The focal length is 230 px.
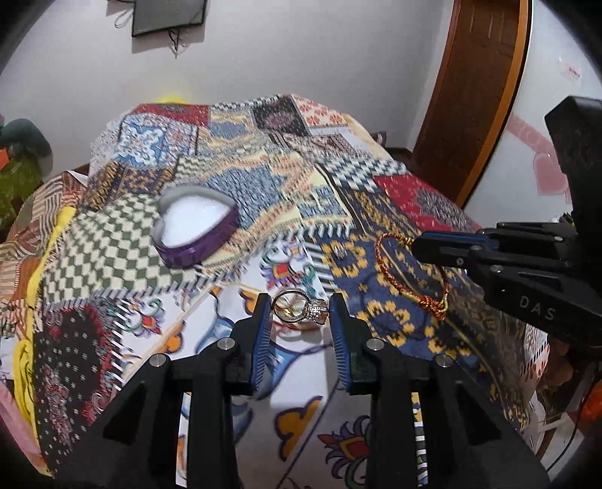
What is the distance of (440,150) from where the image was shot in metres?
1.666

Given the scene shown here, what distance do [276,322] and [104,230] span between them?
0.252m

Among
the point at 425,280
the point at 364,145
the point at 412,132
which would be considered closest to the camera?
the point at 425,280

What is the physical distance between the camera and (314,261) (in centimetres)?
19.5

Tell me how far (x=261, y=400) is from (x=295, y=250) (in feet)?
0.410

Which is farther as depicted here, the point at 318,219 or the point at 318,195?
the point at 318,195

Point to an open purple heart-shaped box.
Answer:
[211,246]

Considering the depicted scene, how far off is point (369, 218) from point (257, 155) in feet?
0.744

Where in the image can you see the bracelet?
(432,302)

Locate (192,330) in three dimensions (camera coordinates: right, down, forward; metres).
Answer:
(-0.091, 0.073, 0.168)

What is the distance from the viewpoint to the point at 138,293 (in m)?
0.188

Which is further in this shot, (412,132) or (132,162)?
(412,132)

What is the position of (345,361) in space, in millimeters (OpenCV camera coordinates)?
(16, 43, 75)

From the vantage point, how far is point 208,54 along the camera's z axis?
88.1 centimetres

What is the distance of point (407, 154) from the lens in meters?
2.073

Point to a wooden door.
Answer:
[485, 87]

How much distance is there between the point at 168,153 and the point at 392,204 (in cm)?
45.5

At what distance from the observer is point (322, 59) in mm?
1157

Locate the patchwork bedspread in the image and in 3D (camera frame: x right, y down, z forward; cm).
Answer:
[398, 187], at (15.4, -8.7, 34.0)

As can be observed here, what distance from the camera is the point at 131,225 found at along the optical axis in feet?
0.781

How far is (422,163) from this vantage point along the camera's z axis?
6.239ft
